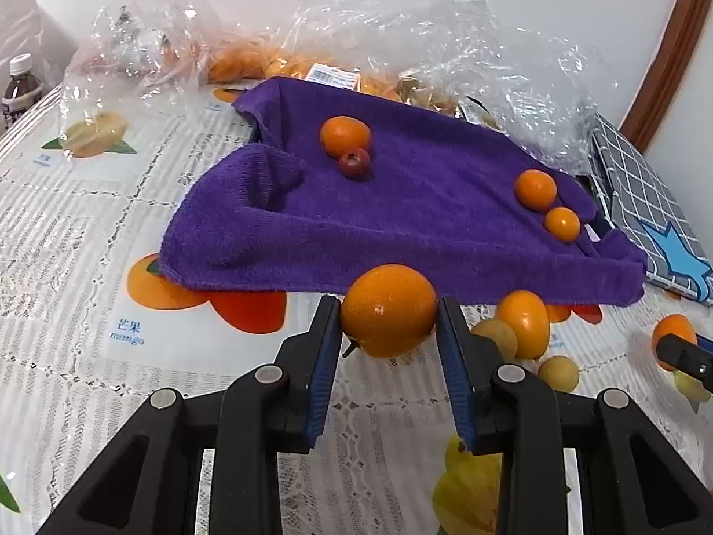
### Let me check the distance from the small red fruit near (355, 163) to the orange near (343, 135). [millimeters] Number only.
29

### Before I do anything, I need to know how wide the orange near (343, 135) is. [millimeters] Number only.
39

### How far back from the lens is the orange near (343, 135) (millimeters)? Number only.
274

